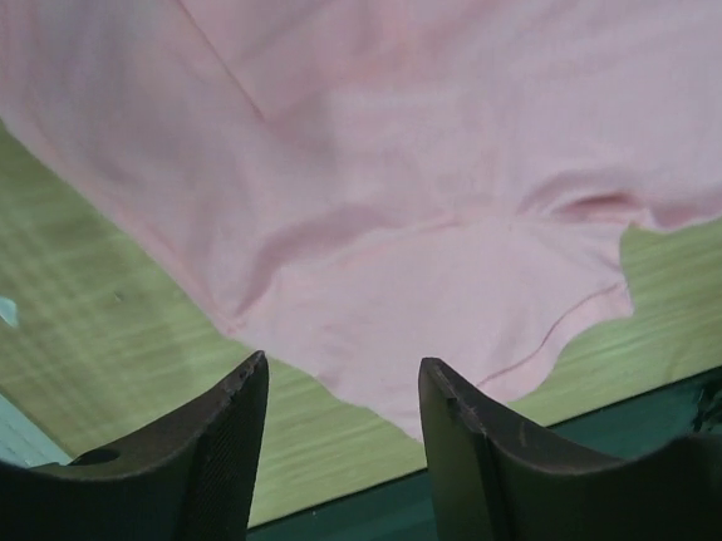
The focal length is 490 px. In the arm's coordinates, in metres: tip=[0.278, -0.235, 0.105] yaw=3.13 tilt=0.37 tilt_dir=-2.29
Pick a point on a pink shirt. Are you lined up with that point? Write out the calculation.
Pink shirt: pixel (432, 188)
Where the gripper would land: (297, 231)
Gap right in the picture ≈ 0.064 m
Gap up in the picture ≈ 0.015 m
Picture right, in the arm's axes = (cos(yaw), sin(yaw)) = (cos(3.13), sin(3.13)) = (-1.000, 0.012)
Picture up, in the arm's axes = (-sin(yaw), cos(yaw)) = (-0.012, -1.000)
Move = gap right · picture right + gap up · picture up = 0.064 · (-1.000, 0.012) + 0.015 · (-0.012, -1.000) = (-0.064, -0.014) m
Target = tip + move = (0.278, -0.235) + (-0.064, -0.014) = (0.214, -0.249) m
Length of the move = √((-0.064)² + (-0.014)²) = 0.066 m
Lined up (within 0.02 m)? 0.066 ≥ 0.02, so no
